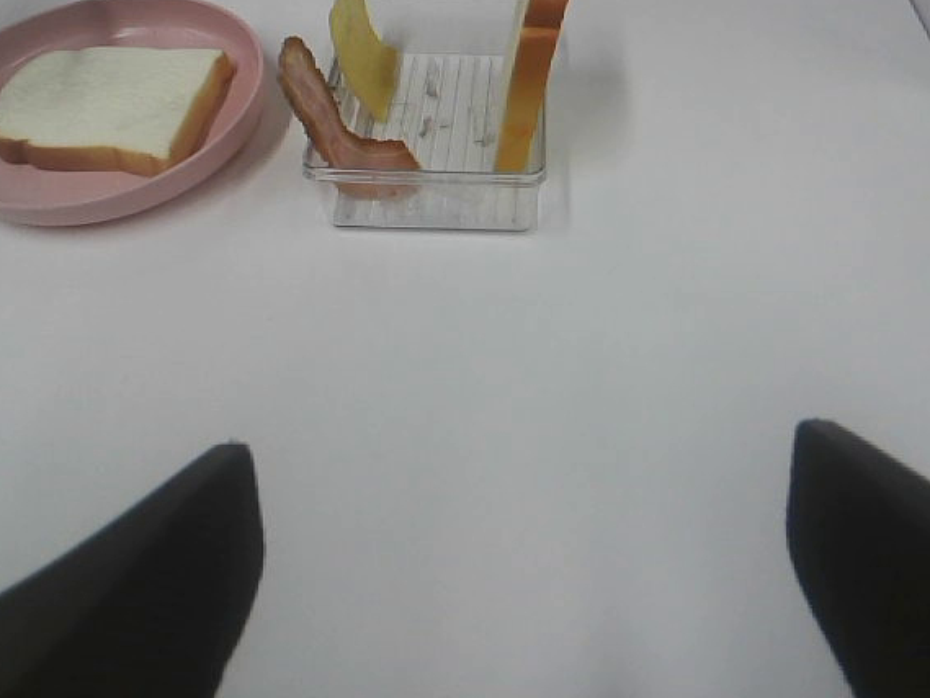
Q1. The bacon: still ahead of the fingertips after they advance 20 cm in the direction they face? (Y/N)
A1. Y

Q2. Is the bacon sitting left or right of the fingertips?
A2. left

